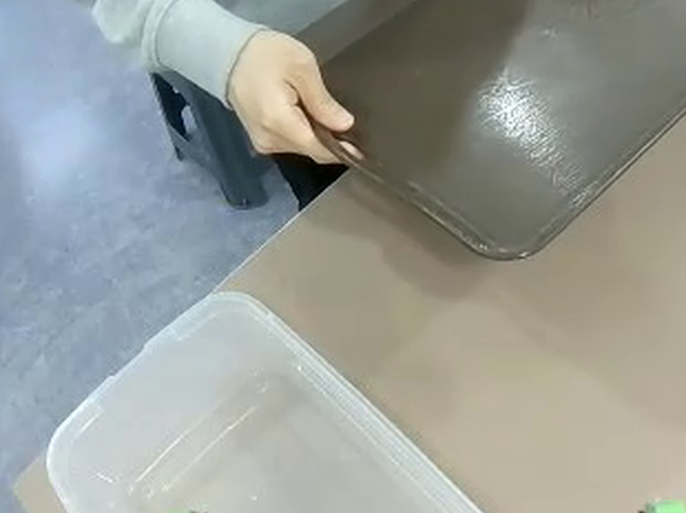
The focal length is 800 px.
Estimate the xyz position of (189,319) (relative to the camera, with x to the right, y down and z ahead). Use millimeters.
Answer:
(-112, 45, 574)

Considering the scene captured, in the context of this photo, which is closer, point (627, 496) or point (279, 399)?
point (627, 496)

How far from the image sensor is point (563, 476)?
57.1 centimetres

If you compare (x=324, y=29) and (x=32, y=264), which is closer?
(x=324, y=29)

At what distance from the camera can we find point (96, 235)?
1.870 meters

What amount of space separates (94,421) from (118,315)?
1.234 m

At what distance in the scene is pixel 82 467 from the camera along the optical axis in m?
0.562

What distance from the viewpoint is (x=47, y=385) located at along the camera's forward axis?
1.692m

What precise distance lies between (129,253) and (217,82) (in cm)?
131.8

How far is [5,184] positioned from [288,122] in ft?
5.587

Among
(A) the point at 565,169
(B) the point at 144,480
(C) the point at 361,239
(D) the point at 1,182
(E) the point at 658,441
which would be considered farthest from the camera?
(D) the point at 1,182

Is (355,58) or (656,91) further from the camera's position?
(355,58)

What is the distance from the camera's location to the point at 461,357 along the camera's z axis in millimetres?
632

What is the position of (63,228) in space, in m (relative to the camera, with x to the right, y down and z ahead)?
(-0.691, -0.070, 1.899)

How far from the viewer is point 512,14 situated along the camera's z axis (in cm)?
63.3

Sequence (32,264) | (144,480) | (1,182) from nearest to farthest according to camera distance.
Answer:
(144,480)
(32,264)
(1,182)

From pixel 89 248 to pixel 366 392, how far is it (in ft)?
4.529

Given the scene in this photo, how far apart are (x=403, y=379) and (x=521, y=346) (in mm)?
98

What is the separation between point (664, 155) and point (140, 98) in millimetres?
1639

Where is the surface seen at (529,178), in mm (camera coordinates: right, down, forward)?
(127, -54, 535)

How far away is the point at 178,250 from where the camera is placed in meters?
1.804

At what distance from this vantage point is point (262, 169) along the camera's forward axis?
1767 millimetres

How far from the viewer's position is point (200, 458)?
2.045ft
